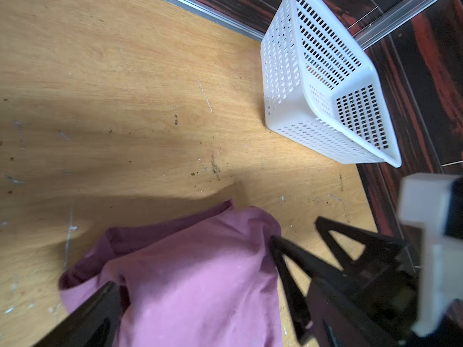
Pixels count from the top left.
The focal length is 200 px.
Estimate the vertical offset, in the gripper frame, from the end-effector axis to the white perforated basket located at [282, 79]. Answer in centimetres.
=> up 7.6 centimetres
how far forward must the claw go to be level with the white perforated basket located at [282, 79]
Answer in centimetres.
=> 26.9 centimetres
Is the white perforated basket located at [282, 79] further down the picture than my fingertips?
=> no
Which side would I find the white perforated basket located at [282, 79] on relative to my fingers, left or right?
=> right
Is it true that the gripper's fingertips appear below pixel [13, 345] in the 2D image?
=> no
